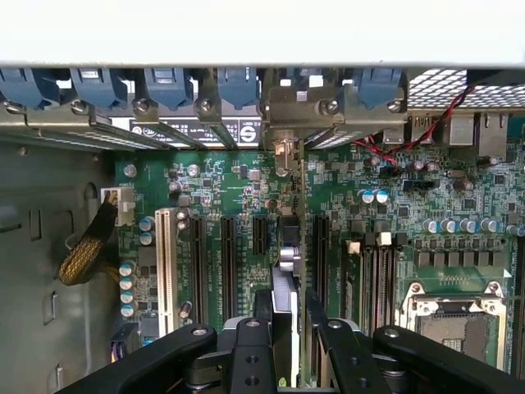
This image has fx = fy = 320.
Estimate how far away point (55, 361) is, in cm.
16.1
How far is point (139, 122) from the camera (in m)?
0.105
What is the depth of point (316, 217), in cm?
21.2
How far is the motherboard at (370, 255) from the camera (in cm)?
21.8
